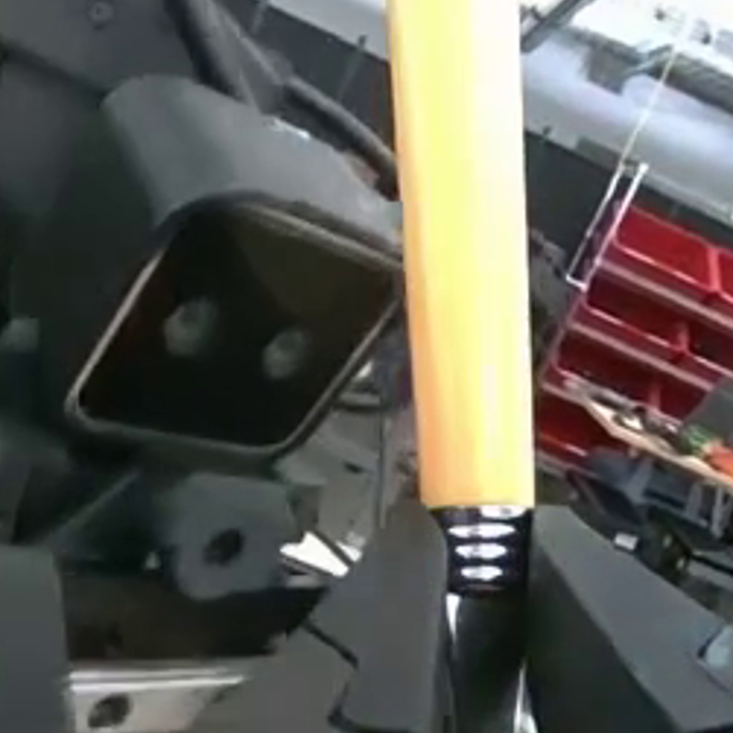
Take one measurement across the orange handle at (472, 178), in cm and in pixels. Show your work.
True size ≈ 1.3 cm
Edges: (401, 182), (521, 176)
Apparent size = √((521 - 401)² + (182 - 176)²) = 120 px
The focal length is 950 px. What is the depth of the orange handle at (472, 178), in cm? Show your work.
Distance from the camera = focal length · true size / apparent size = 950 · 1.3 / 120 = 10.3 cm
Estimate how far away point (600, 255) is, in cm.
403.4
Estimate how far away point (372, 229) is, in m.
0.151
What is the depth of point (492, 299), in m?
0.102
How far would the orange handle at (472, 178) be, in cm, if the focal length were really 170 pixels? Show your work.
Distance from the camera = focal length · true size / apparent size = 170 · 1.3 / 120 = 1.8 cm
